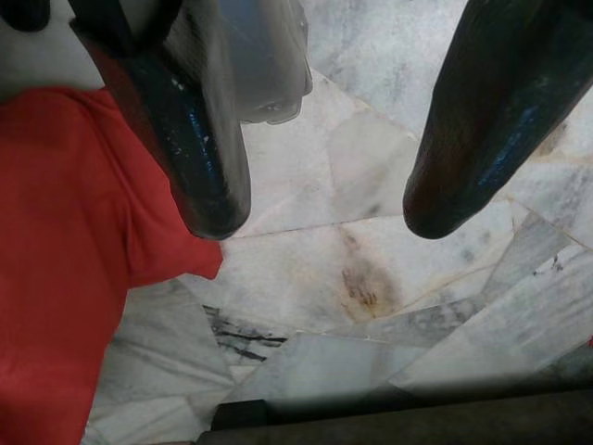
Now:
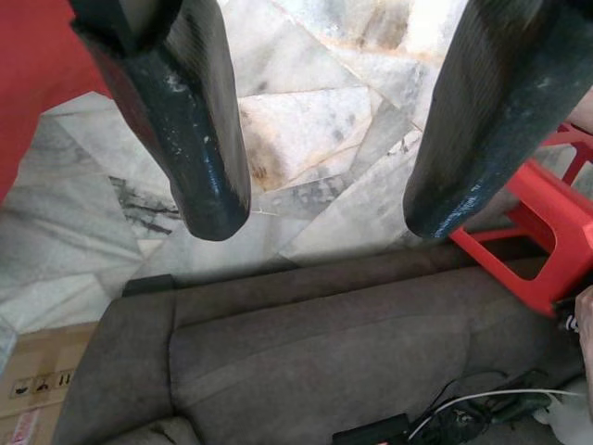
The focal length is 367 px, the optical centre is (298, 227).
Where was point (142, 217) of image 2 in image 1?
[235, 344]
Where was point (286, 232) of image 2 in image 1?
[398, 360]
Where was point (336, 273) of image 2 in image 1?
[467, 423]
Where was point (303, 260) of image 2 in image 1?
[418, 389]
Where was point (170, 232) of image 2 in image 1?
[264, 359]
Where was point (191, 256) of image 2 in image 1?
[286, 382]
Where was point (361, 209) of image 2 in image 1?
[495, 335]
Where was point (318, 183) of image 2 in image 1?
[440, 308]
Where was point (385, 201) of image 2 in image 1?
[528, 326]
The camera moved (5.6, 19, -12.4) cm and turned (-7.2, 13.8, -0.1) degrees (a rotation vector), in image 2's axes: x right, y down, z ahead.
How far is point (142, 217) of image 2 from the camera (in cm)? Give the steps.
Match in image 1: (235, 344)
Lens distortion: small
Corrected for the turn = (235, 344) rotated by (7.2, -13.8, 0.1) degrees = (142, 301)
Shift in y = 301 - 217 = 84 px
Pixels from centre = 301 - 227 = 74 px
Depth = (focal length · move down - pixels from centre · move ahead) / shift = (367 · 19 - 74 · (-12.4)) / 84 = (6973 - (-917.6)) / 84 = 7890.6 / 84 = 93.9 cm
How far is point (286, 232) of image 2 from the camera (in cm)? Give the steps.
Match in image 1: (398, 360)
Lens distortion: small
Corrected for the turn = (398, 360) rotated by (7.2, -13.8, 0.1) degrees = (305, 306)
Shift in y = 306 - 232 = 74 px
Pixels from centre = 306 - 227 = 79 px
Depth = (focal length · move down - pixels from centre · move ahead) / shift = (367 · 19 - 79 · (-12.4)) / 74 = (6973 - (-979.6)) / 74 = 7952.6 / 74 = 107.5 cm
